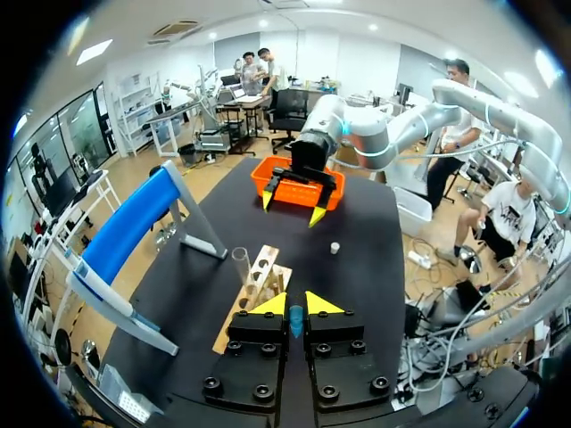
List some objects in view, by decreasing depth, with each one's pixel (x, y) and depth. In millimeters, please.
black monitor: [404, 90]; 3259 mm
black office chair: [290, 114]; 2490 mm
black trash can: [188, 152]; 2191 mm
white plastic bin: [415, 212]; 1597 mm
black office chair: [165, 232]; 1411 mm
white power strip: [425, 262]; 1322 mm
orange plastic basket: [288, 191]; 584 mm
clear glass test tube: [240, 256]; 253 mm

